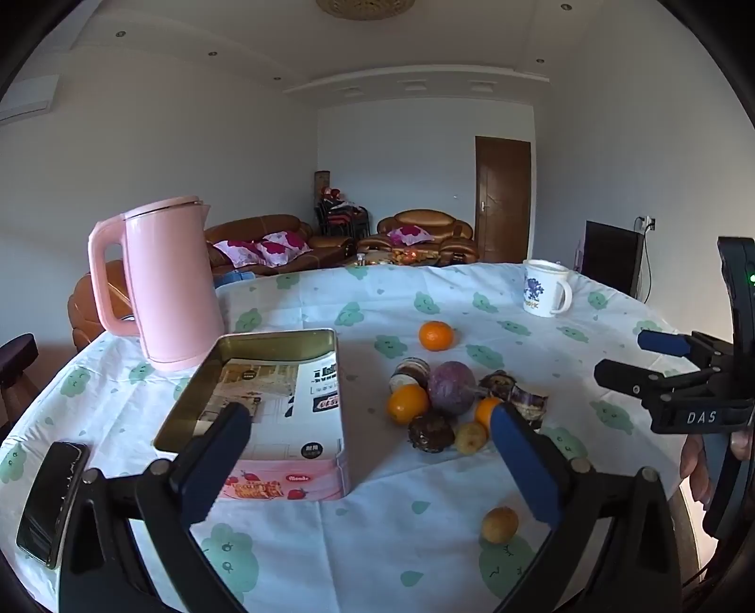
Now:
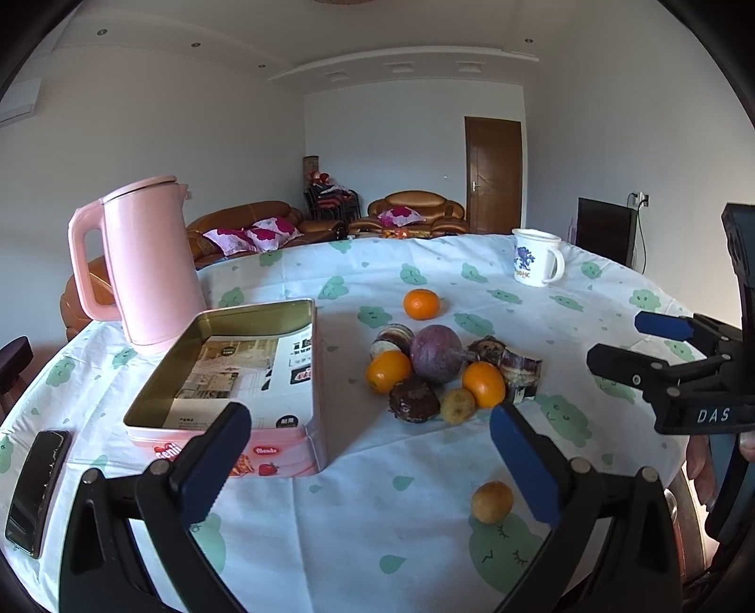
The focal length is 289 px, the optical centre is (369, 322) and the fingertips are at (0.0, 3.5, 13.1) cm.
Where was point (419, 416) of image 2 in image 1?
[436, 447]
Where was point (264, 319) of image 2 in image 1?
[285, 345]
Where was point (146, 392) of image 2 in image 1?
[173, 414]
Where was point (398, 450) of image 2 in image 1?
[416, 477]
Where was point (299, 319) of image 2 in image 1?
[319, 347]
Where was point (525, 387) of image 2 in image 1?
[532, 420]
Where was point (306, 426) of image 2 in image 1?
[338, 457]
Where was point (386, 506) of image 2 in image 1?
[406, 527]
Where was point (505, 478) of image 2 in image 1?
[512, 503]
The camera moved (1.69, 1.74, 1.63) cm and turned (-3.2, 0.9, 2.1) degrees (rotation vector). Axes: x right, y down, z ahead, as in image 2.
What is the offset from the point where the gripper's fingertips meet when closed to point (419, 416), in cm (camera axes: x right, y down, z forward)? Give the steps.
In image 1: (436, 447)
Lens distortion: too large to triangulate
Estimated depth ≈ 20.2 cm
Right of the camera ≈ 3.7 cm
Down from the camera ≈ 6.9 cm
Offset = (right, down, depth) - fingertips = (3.7, 6.9, 20.2) - (0.0, 3.5, 13.1) = (3.7, 3.4, 7.1) cm
Between the fingers? no
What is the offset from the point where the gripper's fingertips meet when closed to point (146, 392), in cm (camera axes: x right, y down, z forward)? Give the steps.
In image 1: (173, 414)
Lens distortion: too large to triangulate
Estimated depth ≈ 17.9 cm
Right of the camera ≈ -18.2 cm
Down from the camera ≈ 5.7 cm
Offset = (right, down, depth) - fingertips = (-18.2, 5.7, 17.9) - (0.0, 3.5, 13.1) = (-18.2, 2.2, 4.8) cm
Between the fingers? no
